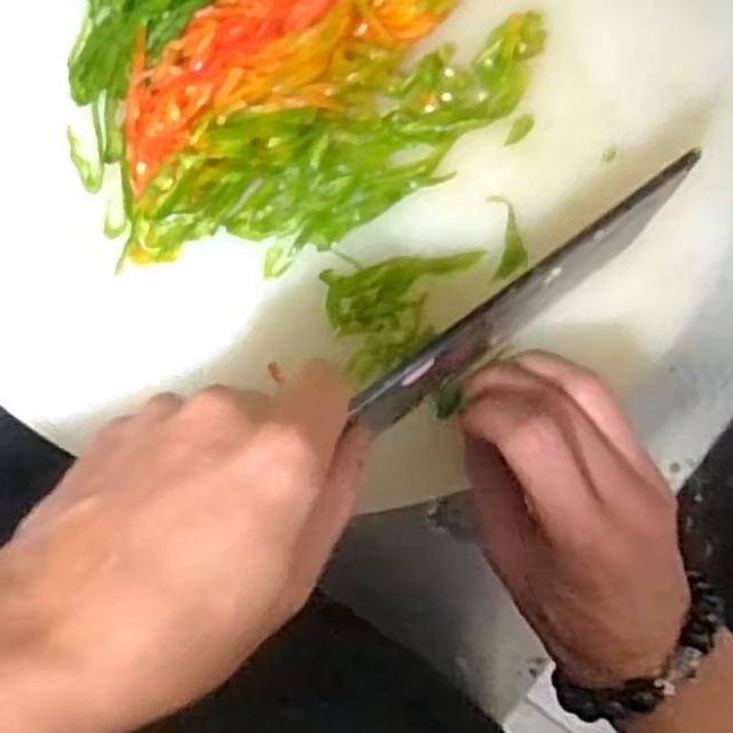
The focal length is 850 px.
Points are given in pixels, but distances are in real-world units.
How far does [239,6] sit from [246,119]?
0.049 meters

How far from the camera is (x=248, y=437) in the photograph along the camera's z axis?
0.790ft

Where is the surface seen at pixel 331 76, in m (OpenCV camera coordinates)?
(-0.015, -0.123, 0.346)

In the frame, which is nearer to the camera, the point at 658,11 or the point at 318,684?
the point at 658,11

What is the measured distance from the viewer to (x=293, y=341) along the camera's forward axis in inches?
14.83

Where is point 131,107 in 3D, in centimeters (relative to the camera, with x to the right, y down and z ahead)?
(-10.1, -11.1, 34.4)

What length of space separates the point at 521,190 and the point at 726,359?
0.221 metres

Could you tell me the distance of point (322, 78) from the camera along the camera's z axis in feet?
1.131

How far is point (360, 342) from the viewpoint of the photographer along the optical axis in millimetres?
379

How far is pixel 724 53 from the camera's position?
38.6 centimetres

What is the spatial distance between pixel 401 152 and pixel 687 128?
0.128 metres

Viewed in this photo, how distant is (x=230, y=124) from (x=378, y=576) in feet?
1.204

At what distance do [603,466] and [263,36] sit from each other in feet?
0.708

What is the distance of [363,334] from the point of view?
379 millimetres

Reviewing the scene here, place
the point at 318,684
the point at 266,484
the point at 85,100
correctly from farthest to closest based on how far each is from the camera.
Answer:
the point at 318,684 → the point at 85,100 → the point at 266,484

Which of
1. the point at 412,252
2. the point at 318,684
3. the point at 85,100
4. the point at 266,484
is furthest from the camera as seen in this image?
the point at 318,684

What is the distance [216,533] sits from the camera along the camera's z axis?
230 mm

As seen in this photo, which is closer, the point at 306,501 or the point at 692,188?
the point at 306,501

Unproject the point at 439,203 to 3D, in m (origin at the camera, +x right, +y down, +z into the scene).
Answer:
(0.032, -0.074, 0.382)

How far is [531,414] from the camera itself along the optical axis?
13.02 inches

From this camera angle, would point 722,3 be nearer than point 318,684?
Yes

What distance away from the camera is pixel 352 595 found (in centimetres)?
60.8

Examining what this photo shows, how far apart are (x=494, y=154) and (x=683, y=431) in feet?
0.808
